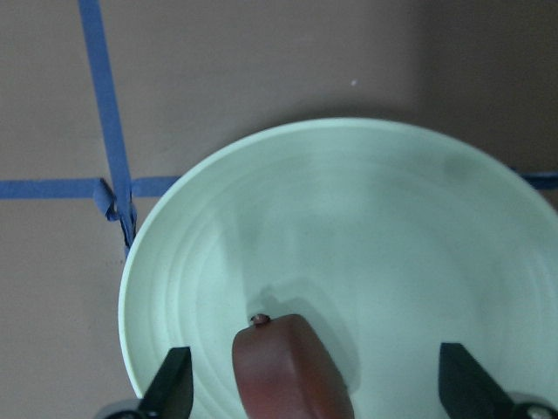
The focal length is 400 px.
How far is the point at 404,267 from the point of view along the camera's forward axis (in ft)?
0.597

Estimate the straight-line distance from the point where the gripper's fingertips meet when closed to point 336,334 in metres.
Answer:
0.038

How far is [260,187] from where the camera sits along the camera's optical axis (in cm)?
17.6

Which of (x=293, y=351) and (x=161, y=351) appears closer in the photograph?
(x=293, y=351)

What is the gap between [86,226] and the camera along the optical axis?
203 millimetres

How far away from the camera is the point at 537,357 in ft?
0.572

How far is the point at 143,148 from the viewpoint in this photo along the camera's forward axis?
18.8 cm

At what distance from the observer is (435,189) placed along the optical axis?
0.540 ft

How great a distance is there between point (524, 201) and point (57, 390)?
259 mm

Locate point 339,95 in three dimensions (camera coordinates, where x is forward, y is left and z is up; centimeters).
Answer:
(17.0, -2.4, 4.8)

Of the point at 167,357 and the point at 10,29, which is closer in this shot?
the point at 167,357

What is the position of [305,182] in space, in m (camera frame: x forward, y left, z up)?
(0.175, -0.010, 0.013)

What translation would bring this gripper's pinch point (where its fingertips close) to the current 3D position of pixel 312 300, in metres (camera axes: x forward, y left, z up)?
(0.032, -0.002, 0.015)

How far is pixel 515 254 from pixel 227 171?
0.122 meters

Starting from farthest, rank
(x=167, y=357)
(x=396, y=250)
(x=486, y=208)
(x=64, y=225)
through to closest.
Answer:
(x=64, y=225), (x=396, y=250), (x=486, y=208), (x=167, y=357)

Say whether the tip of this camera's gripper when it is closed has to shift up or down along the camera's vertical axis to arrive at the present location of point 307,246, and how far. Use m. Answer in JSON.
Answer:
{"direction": "up", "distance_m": 0.041}

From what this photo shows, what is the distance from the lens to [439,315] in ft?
0.608

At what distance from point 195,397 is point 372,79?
0.569ft

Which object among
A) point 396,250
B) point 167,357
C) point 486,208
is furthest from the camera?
point 396,250

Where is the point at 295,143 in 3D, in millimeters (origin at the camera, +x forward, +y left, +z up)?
(156, -5, 26)

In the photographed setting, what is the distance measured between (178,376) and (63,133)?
0.429 ft

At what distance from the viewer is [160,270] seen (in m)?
0.184

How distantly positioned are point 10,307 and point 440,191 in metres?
0.231

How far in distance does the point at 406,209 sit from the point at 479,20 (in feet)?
0.258

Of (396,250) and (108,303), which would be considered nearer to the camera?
(396,250)

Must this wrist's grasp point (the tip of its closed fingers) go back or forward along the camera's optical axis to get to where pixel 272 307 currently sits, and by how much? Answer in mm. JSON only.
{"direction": "forward", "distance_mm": 36}

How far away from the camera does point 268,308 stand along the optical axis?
0.197 metres
